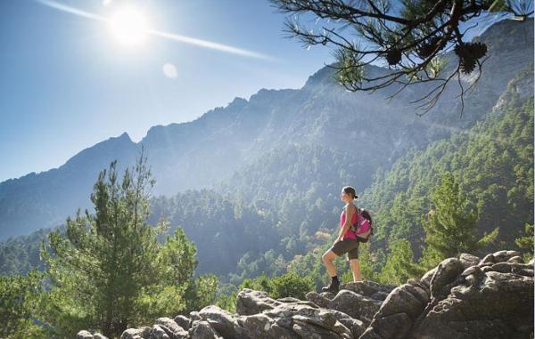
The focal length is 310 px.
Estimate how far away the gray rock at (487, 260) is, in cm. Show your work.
Edge pixels: (478, 264), (494, 260)
Physical span ≈ 37.1 cm
Span in the image = sqrt((494 - 478)^2 + (264 - 260)^2) = 16 px
Distance from the camera = focal length * physical span / span in the image = 310 * 37.1 / 16 = 718.8 cm
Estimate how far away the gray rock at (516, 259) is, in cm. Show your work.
Edge pixels: (507, 261), (524, 261)
Physical span ≈ 35.8 cm
Span in the image = 524 - 507 = 17 px
Distance from the camera = focal length * physical span / span in the image = 310 * 35.8 / 17 = 652.8 cm
